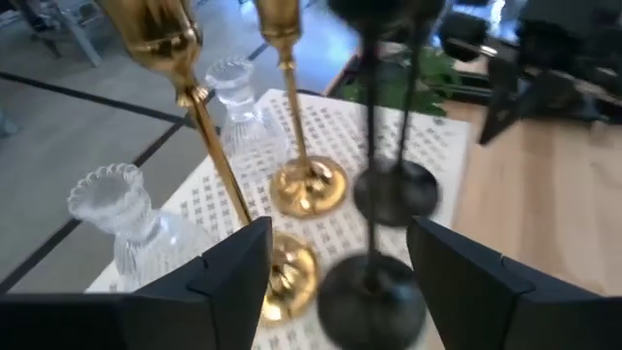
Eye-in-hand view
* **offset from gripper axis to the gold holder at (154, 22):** Left by 5.6 cm and up by 6.6 cm
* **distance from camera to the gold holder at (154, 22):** 8.9 cm
